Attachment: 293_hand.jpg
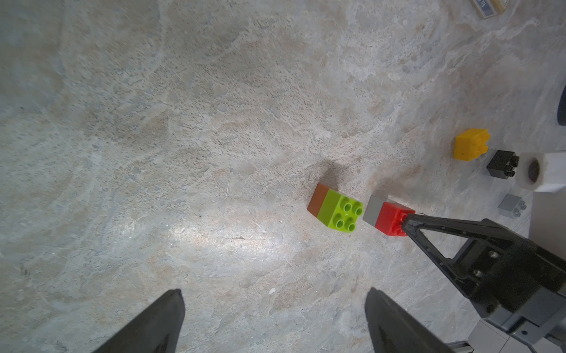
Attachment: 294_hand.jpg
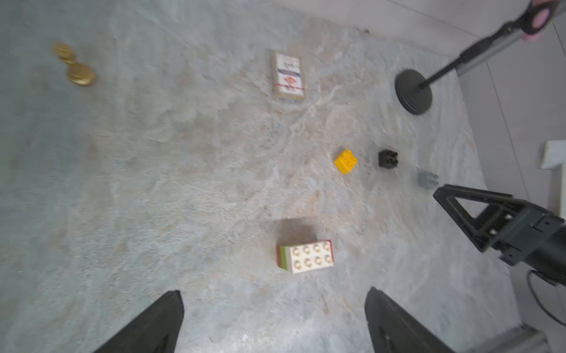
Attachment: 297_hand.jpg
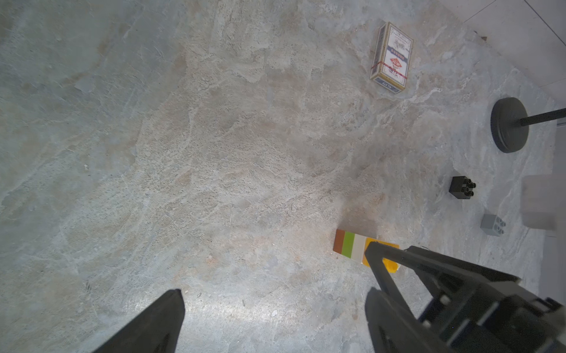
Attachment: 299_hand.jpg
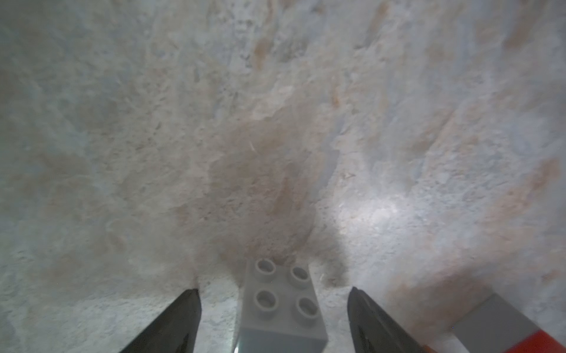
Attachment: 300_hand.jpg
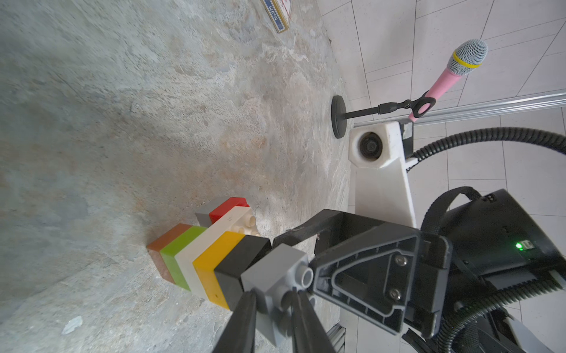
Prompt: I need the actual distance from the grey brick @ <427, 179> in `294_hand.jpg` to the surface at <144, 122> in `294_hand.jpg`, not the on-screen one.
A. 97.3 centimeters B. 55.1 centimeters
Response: B. 55.1 centimeters

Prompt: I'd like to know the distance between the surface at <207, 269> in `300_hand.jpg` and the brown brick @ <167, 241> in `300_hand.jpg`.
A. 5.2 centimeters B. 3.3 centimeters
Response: A. 5.2 centimeters

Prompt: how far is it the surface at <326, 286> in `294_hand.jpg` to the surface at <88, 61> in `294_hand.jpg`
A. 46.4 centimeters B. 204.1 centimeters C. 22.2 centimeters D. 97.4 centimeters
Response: A. 46.4 centimeters

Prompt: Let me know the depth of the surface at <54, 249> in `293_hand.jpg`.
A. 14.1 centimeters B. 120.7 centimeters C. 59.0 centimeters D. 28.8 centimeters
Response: A. 14.1 centimeters

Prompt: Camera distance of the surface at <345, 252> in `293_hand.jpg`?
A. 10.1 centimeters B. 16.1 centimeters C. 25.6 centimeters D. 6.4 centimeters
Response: C. 25.6 centimeters

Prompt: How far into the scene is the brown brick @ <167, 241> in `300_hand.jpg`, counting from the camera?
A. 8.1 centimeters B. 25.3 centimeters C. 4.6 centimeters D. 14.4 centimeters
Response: D. 14.4 centimeters

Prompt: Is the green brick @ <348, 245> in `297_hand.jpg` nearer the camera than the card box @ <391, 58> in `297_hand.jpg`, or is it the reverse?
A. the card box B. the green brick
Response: B. the green brick

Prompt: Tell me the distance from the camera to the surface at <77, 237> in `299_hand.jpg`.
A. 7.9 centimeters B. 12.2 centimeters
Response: A. 7.9 centimeters

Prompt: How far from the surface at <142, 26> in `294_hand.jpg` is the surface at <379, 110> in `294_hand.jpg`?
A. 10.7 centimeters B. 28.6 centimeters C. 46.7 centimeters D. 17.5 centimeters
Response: C. 46.7 centimeters

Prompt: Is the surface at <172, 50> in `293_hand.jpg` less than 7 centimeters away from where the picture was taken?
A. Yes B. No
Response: B. No

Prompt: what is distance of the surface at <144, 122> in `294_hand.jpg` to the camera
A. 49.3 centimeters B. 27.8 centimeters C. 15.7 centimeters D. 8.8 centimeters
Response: B. 27.8 centimeters

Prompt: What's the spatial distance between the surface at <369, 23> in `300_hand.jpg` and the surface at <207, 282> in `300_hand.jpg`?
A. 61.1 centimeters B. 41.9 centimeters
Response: A. 61.1 centimeters

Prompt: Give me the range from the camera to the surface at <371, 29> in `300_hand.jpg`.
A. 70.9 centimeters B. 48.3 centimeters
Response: B. 48.3 centimeters

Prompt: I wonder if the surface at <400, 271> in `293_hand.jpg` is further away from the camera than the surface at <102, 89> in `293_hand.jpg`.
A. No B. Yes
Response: B. Yes

